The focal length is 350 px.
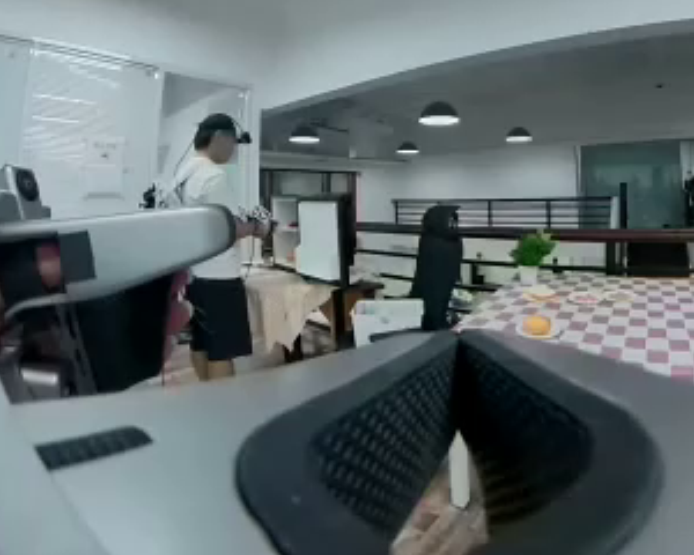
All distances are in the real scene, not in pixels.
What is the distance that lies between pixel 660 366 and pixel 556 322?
41.8 centimetres

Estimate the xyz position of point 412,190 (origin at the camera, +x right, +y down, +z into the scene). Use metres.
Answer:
(1.461, -1.949, 7.776)

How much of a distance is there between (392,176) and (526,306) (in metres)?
6.774

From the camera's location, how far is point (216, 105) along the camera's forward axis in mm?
3418

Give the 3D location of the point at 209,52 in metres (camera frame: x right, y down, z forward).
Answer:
(-1.506, -2.081, 3.054)

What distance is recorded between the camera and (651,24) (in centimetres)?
99.6

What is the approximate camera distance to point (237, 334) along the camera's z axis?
6.886ft

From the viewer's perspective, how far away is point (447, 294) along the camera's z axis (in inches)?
66.80

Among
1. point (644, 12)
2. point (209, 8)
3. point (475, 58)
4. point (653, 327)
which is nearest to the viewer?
point (653, 327)

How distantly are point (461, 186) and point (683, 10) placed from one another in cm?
613.2

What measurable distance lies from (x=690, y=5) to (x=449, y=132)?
6.257 m

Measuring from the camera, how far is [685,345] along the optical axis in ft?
2.376

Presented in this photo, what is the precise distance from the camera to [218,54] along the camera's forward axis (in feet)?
10.220

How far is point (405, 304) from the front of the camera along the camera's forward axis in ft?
6.182

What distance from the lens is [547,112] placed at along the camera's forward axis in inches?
205.44

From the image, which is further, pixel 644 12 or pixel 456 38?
pixel 456 38

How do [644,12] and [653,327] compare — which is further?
[644,12]

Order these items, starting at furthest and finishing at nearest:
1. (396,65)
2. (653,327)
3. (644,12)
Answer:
(396,65) > (644,12) > (653,327)

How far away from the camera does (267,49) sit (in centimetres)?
336.6

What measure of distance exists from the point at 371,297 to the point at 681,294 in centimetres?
159.8

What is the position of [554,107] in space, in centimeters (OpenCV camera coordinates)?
(374.0, -302.3, 509.3)

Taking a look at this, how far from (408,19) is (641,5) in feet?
5.464

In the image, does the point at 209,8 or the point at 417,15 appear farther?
the point at 209,8
